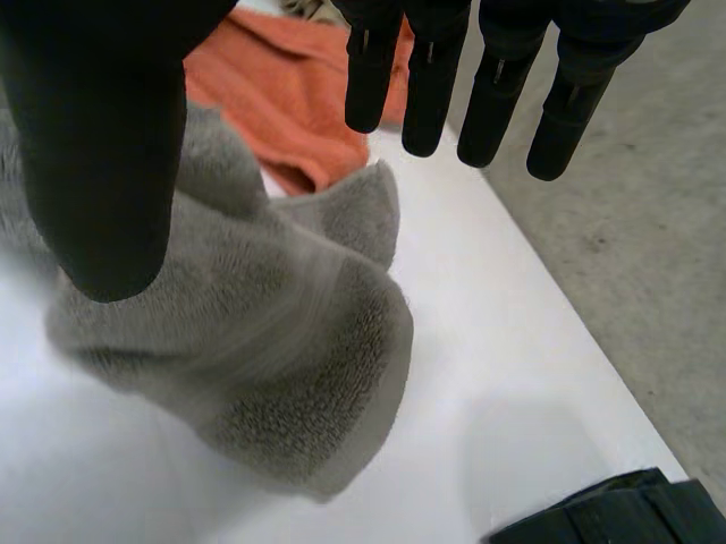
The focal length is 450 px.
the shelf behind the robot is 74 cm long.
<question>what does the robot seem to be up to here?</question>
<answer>probably handling or folding towels</answer>
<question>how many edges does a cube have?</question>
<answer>a cube has 12 edges.</answer>
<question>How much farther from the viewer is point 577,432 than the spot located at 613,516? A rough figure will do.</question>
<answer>0.17 metres more distance.</answer>
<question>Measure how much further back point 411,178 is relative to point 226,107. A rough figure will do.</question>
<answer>My estimate is 0.15 metres.</answer>
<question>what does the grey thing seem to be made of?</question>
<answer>it looks like soft, fuzzy terry cloth.</answer>
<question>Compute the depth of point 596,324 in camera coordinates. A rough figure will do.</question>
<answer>About 0.57 metres.</answer>
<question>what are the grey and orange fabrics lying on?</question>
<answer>a white tabletop</answer>
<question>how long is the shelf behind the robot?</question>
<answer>the shelf is 74 cm long.</answer>
